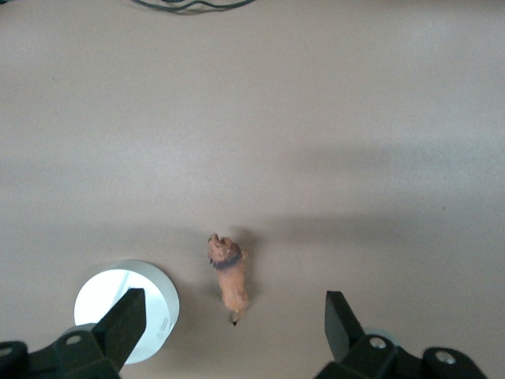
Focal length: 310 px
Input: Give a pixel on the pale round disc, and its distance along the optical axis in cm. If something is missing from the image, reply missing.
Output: (102, 296), 35.9 cm
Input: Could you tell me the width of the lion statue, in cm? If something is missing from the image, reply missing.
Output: 3.1 cm
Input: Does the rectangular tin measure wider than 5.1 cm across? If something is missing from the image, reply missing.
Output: missing
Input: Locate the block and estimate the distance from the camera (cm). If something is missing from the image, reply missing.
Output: missing
